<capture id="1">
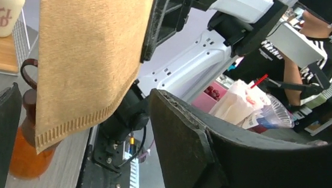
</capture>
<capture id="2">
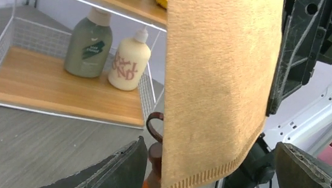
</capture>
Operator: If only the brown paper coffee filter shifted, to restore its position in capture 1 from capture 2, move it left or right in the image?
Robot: left
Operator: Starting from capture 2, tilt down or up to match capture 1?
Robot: down
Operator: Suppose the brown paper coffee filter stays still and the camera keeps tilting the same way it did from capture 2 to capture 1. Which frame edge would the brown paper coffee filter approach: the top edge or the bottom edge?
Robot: the top edge
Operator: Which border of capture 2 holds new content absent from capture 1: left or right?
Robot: left
